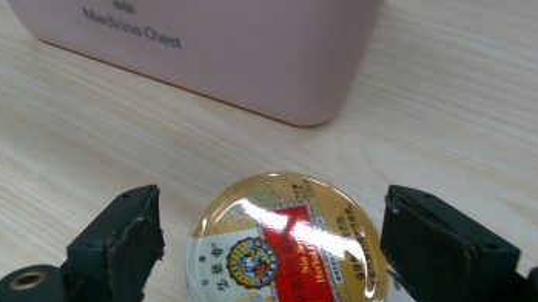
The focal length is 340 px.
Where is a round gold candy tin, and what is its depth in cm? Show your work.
Location: (289, 267)
Endpoints: (187, 270), (386, 270)
Apparent size = 386 − 187 = 199 px
True size ≈ 6.1 cm
Distance from the camera = focal length × true size ÷ apparent size = 340 × 6.1 ÷ 199 = 10.4 cm
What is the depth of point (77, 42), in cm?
19.2
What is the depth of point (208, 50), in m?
0.151
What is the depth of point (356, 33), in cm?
12.9
